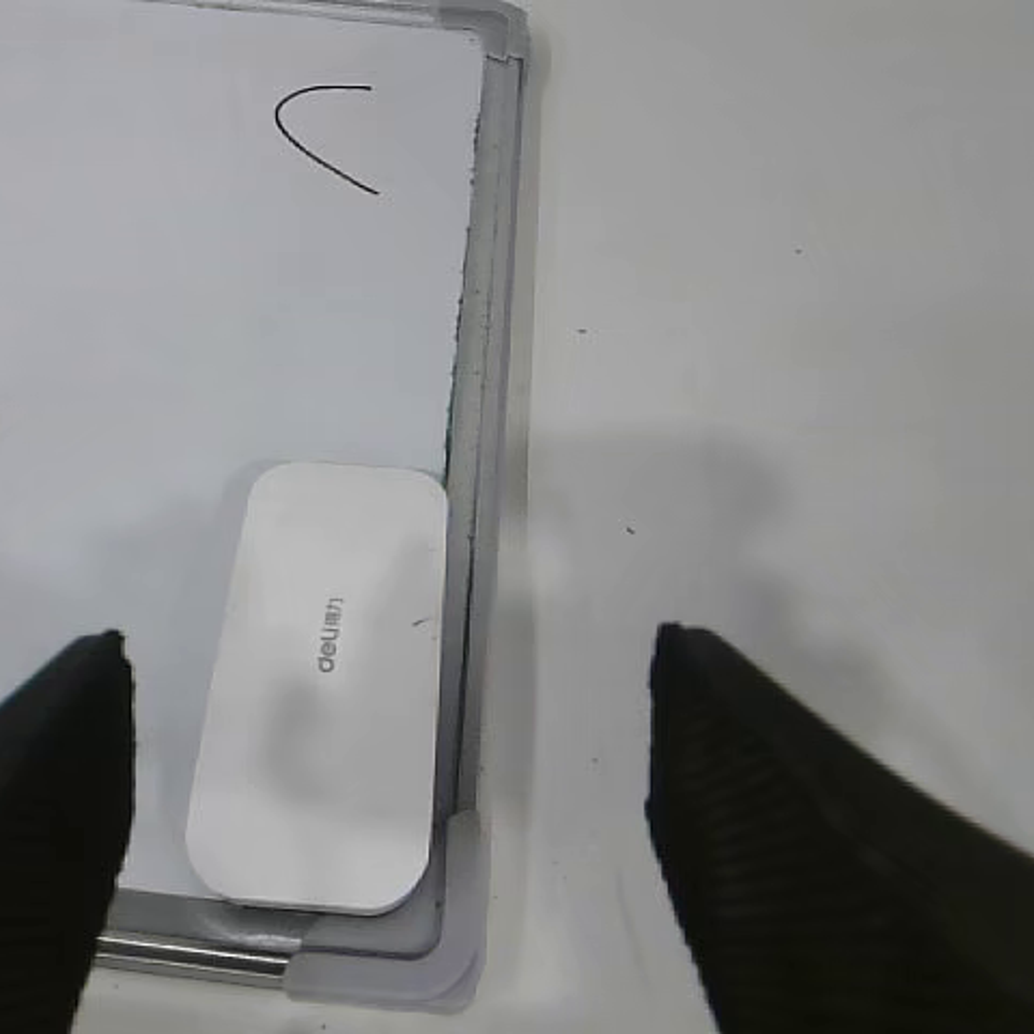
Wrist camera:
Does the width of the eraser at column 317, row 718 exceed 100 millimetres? No
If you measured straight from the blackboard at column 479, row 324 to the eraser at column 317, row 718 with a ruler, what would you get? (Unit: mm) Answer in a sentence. The distance from the blackboard at column 479, row 324 to the eraser at column 317, row 718 is 187 millimetres.
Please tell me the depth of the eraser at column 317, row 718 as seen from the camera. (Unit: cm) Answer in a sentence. From the viewpoint of this photo, the eraser at column 317, row 718 is 27.3 centimetres away.
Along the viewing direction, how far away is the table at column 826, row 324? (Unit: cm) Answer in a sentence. The camera sees the table at column 826, row 324 at a depth of 42.0 centimetres.
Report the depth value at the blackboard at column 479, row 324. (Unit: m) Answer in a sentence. Seen from the camera, the blackboard at column 479, row 324 lies at a depth of 0.406 metres.
